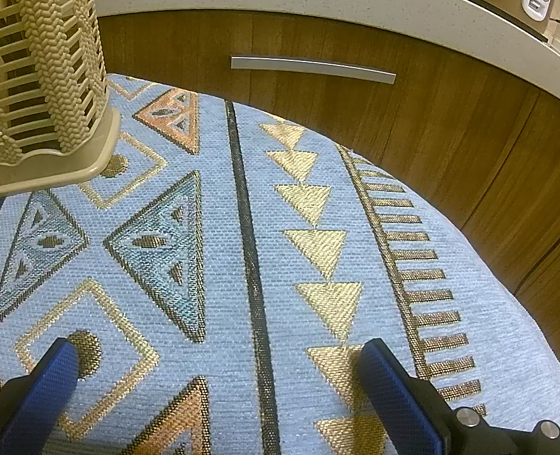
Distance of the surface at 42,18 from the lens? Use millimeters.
Around 113 millimeters
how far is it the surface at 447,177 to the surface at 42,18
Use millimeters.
Around 483 millimeters
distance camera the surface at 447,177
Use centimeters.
Around 45 centimeters
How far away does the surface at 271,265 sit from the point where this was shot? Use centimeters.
Around 17 centimeters
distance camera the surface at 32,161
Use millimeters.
Around 167 millimeters
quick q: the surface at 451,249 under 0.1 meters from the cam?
No
